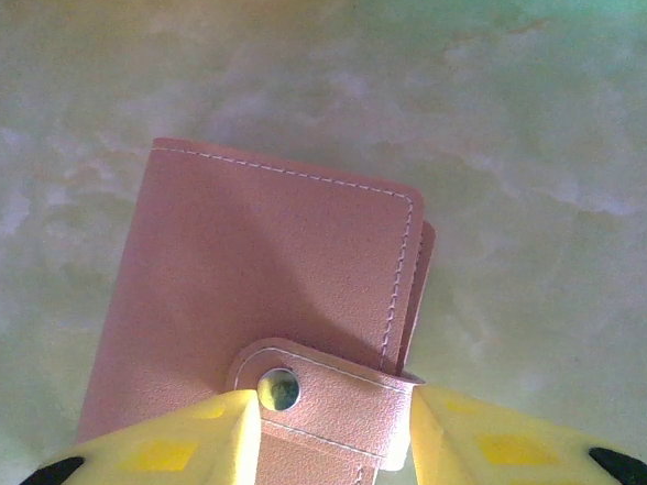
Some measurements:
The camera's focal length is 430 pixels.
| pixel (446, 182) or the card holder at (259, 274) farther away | pixel (446, 182) |
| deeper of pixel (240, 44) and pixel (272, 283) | pixel (240, 44) |
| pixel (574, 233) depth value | 118 millimeters |
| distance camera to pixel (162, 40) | 130 millimeters |
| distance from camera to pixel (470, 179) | 121 millimeters |
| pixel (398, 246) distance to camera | 102 millimeters |
